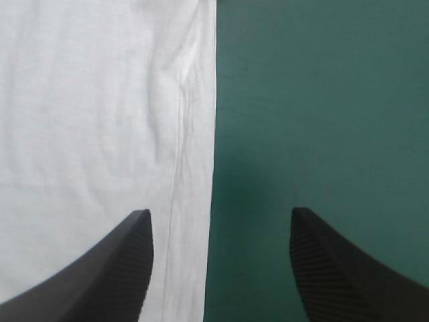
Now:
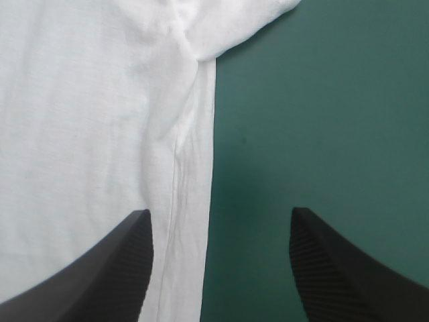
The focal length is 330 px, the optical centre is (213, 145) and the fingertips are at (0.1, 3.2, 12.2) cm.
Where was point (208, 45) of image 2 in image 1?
out of view
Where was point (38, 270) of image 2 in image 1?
[53, 201]
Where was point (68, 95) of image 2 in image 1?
[76, 32]
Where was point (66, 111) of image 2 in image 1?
[76, 47]
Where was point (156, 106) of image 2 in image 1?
[160, 37]
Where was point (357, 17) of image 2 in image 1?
out of view
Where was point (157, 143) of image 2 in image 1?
[163, 72]
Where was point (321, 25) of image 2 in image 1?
out of view
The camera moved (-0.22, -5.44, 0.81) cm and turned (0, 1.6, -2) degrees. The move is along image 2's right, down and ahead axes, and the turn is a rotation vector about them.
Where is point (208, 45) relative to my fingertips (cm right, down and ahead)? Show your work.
Match in image 1: out of view, so can't triangulate
Estimated depth ≈ 24.1 cm
Right of the camera = (x − centre x) × depth ÷ focal length = (208 − 213) × 24.1 ÷ 330 = -0.4 cm
Down from the camera = (y − centre y) × depth ÷ focal length = (45 − 145) × 24.1 ÷ 330 = -7.3 cm
From the fingertips = (right, down, depth) − fingertips = (-0.4, -7.3, 24.1) − (0.1, 3.2, 12.2) = (-0.5, -10.5, 11.9) cm
Between the fingers? no
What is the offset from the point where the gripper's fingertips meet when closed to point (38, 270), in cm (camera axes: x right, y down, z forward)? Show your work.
Match in image 1: (53, 201)
Lens distortion: small
Without the rotation = (53, 201) rotated by (0, -1.6, 2) degrees = (40, 196)
Parallax in y = 196 − 270 = -74 px
Pixels from centre = 196 − 145 = 51 px
Depth = (focal length × move down − pixels from centre × move ahead) ÷ parallax = (330 × (-5.44) − 51 × 0.81) ÷ (-74) = (-1795.2 − 41.31) ÷ (-74) = -1836.51 ÷ (-74) = 24.8 cm
Right of the camera ≈ -13.0 cm
Down from the camera ≈ 9.3 cm
From the fingertips = (right, down, depth) − fingertips = (-13.0, 9.3, 24.8) − (0.1, 3.2, 12.2) = (-13.1, 6.1, 12.6) cm
Between the fingers? no
